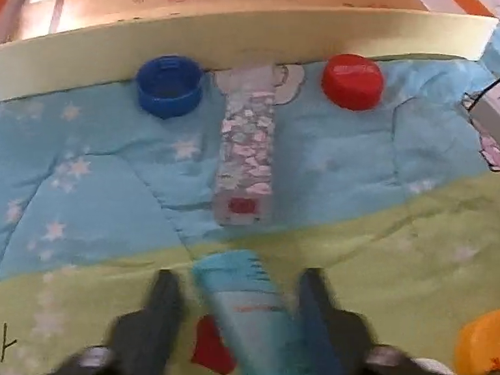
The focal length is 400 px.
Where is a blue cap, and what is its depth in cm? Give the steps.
Location: (166, 81)
Opposite edges: (137, 91), (201, 82)
Apparent size = sqrt((201 - 137)**2 + (91 - 82)**2) = 65 px
Real size ~ 2.9 cm
Depth = focal length * real size / apparent size = 400 * 2.9 / 65 = 17.8 cm
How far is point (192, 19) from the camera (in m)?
0.167
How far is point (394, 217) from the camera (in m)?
0.144
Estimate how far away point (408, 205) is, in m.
0.148
